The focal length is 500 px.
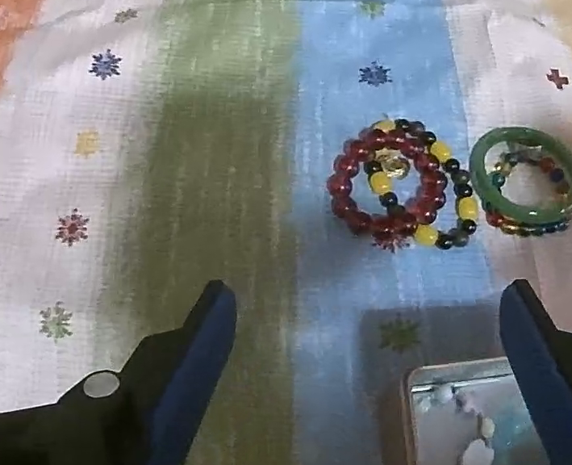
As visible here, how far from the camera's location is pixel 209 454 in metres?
0.232

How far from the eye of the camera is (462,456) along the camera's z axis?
22.8 centimetres

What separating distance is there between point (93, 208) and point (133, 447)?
0.756 ft

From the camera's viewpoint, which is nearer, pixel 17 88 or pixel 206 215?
pixel 206 215

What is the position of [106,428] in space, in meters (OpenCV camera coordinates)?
(-0.031, 0.033, 0.076)

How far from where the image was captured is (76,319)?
25.5cm

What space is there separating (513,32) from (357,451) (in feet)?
1.029

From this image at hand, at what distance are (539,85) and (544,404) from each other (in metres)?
0.297

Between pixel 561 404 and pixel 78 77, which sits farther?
pixel 78 77

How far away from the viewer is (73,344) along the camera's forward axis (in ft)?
0.822

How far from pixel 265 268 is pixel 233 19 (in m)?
0.185

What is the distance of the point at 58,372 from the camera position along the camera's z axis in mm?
244

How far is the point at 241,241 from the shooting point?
27.6cm

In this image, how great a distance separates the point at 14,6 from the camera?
344 mm

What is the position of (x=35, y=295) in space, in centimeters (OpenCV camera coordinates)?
(-14.6, 3.9, 26.0)

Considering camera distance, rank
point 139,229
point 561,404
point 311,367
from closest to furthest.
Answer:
point 561,404 < point 311,367 < point 139,229

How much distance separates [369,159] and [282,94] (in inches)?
2.84

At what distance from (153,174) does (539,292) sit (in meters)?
0.240

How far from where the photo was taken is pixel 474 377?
23.1cm

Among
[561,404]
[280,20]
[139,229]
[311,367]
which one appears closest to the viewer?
[561,404]

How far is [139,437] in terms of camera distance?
7.6 cm

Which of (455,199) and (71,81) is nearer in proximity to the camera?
(455,199)

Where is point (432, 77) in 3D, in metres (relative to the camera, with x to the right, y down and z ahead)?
(0.099, -0.105, 0.317)
